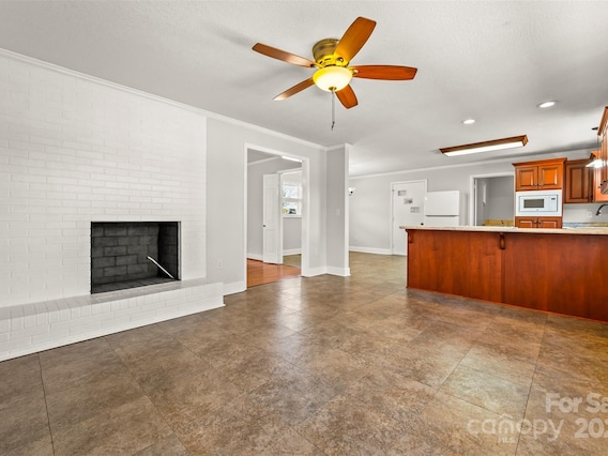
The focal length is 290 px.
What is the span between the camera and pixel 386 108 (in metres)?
3.78

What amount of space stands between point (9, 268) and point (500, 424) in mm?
3944

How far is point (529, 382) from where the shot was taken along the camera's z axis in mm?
1884

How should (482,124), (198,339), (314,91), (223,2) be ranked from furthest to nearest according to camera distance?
(482,124) > (314,91) > (198,339) > (223,2)

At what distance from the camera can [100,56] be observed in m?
2.68

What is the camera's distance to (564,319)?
311 cm

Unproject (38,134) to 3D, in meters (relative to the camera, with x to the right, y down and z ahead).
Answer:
(-2.53, -0.89, 2.85)

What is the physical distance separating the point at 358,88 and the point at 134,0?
2128 mm

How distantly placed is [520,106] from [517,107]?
0.04 m

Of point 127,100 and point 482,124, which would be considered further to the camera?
point 482,124

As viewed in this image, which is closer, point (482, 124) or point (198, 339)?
point (198, 339)

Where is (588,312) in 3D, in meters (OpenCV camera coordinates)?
(3.14, 0.93, 3.09)

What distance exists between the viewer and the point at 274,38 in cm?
235

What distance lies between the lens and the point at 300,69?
2796 mm

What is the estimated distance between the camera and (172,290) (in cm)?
335

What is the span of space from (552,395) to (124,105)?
15.1 feet

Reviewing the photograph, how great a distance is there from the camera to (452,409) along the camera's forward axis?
64.5 inches

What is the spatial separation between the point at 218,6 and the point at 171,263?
3.00 m

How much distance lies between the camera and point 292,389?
1.88 metres

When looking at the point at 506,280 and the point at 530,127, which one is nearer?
the point at 506,280

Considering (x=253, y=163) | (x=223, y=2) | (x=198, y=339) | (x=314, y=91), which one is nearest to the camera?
(x=223, y=2)

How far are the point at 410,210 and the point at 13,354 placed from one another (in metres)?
8.13

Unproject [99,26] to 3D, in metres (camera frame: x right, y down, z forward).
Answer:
(-1.56, -1.54, 2.26)
